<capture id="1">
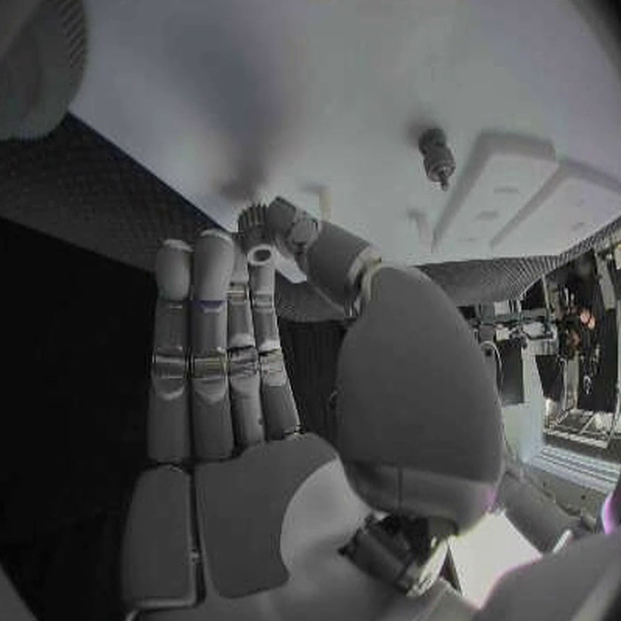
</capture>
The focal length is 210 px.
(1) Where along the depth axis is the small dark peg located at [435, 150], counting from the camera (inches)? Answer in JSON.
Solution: {"result_in": 2.8}
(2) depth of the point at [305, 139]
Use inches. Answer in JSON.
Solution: {"result_in": 3.2}
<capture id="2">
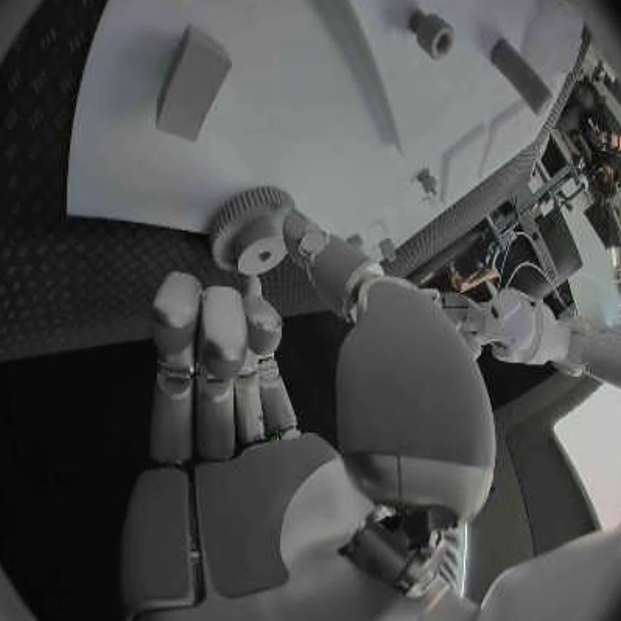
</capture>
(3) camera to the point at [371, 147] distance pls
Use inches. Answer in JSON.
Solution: {"result_in": 4.8}
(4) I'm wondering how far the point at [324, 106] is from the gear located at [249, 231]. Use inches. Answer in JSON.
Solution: {"result_in": 2.7}
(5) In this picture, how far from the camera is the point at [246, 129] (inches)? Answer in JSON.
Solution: {"result_in": 3.1}
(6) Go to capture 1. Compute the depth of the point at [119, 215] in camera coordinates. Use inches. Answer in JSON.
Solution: {"result_in": 4.3}
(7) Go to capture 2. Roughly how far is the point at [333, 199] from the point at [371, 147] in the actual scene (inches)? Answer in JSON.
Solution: {"result_in": 1.8}
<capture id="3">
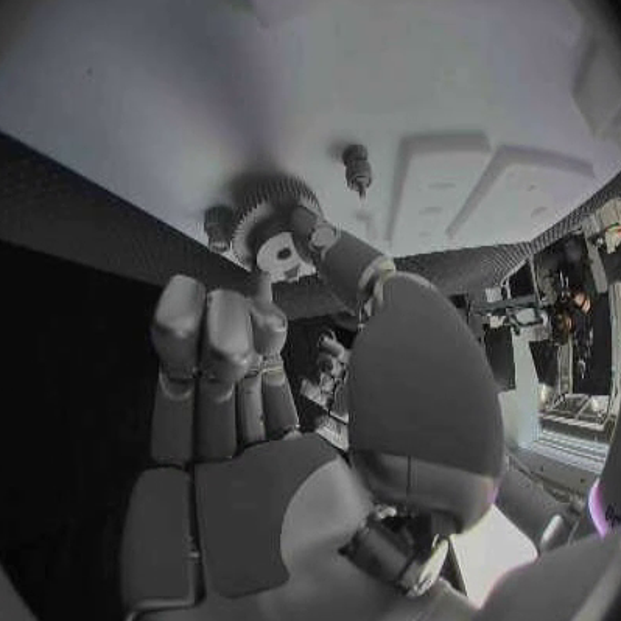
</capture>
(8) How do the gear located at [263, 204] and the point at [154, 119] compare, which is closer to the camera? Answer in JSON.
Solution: {"result": "point at [154, 119]"}
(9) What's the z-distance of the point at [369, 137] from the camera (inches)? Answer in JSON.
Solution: {"result_in": 3.5}
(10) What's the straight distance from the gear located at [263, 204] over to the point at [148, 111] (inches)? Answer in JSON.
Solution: {"result_in": 2.8}
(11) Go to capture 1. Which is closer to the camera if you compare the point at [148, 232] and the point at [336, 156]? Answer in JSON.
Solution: {"result": "point at [336, 156]"}
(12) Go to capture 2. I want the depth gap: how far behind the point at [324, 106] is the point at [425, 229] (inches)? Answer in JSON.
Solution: {"result_in": 10.3}
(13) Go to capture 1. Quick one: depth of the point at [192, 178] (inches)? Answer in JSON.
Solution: {"result_in": 3.7}
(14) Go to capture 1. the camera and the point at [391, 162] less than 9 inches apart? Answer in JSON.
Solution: {"result": true}
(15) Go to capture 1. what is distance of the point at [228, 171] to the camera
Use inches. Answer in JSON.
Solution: {"result_in": 3.7}
